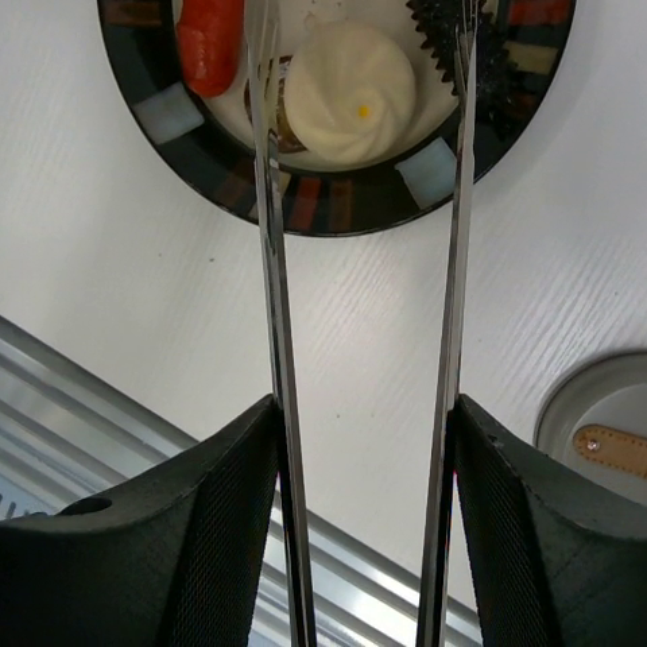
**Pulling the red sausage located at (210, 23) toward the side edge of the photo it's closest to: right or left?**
Left

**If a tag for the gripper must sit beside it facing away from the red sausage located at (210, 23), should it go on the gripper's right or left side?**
Right

